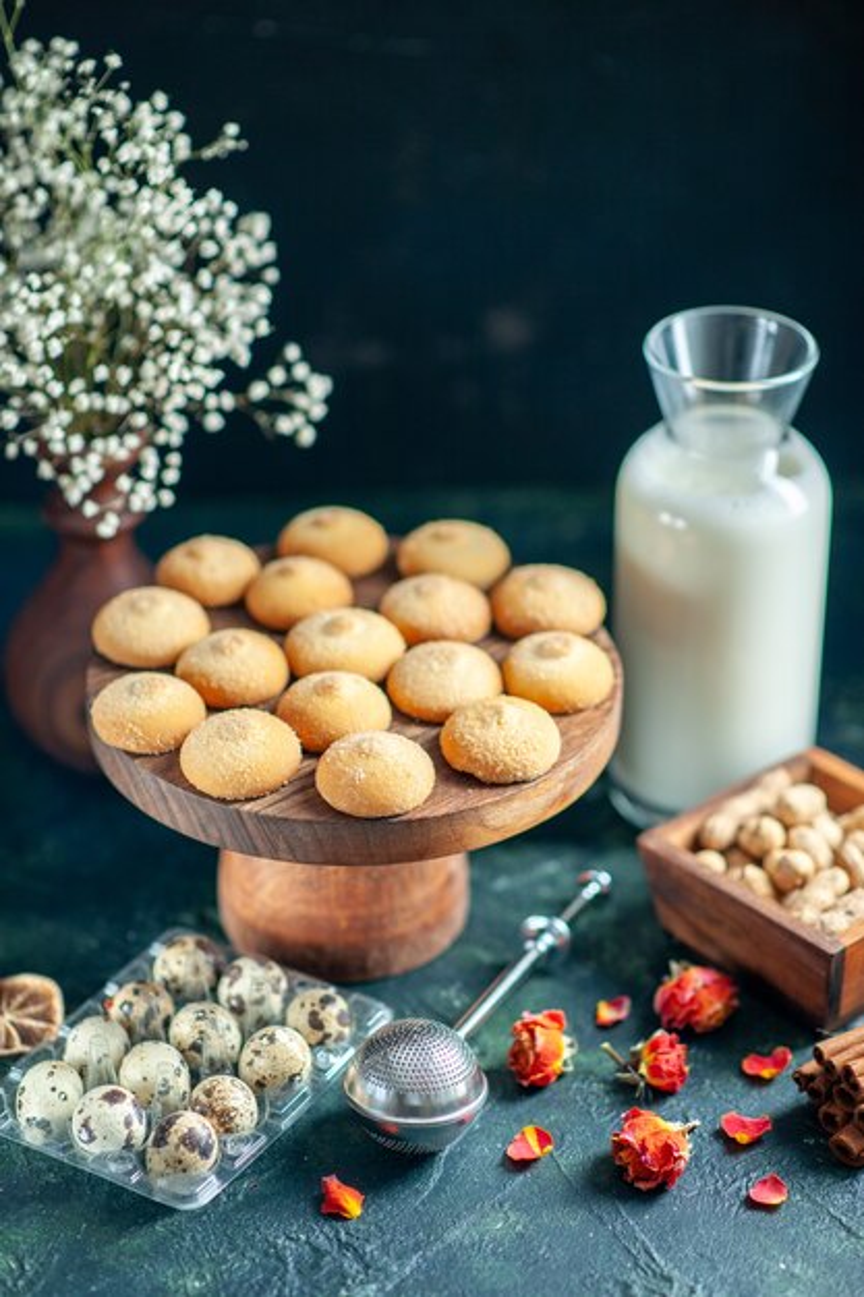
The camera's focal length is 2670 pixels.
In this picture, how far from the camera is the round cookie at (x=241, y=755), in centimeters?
111.8 centimeters

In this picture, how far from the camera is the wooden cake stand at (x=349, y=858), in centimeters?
111.8 centimeters

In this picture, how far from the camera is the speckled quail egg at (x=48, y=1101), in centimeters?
109.7 centimeters

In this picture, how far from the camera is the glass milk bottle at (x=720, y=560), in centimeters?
123.0 centimeters

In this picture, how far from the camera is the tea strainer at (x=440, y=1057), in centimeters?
110.0 centimeters

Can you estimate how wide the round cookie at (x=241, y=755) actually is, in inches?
2.0 inches

